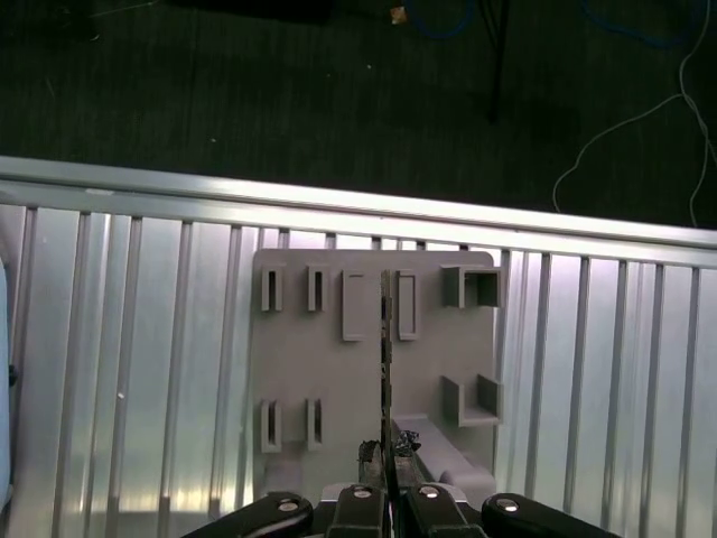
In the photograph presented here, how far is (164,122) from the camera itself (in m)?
1.127

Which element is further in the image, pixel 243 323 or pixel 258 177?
pixel 258 177

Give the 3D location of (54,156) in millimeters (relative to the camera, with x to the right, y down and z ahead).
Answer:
(-756, -296, 1096)

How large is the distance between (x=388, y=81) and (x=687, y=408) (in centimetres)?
105.7

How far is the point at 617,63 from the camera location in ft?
4.417

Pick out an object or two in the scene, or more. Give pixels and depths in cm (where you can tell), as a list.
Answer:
- tray [298, 380]: 36.8 cm
- ram [383, 358]

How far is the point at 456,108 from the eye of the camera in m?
1.246

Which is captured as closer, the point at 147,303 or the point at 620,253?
the point at 147,303

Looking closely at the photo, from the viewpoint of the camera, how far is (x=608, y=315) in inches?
16.31

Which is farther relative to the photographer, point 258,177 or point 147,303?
point 258,177

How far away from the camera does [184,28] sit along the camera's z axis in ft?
3.712

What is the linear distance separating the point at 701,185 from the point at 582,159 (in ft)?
1.374

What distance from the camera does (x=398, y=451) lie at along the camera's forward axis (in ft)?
0.486

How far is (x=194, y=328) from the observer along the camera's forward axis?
36.3cm

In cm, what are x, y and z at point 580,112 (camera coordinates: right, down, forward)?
(67.0, -48.6, 131.7)

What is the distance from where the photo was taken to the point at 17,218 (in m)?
0.343

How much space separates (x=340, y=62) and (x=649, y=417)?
1.102 metres

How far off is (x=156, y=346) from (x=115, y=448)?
0.088 meters
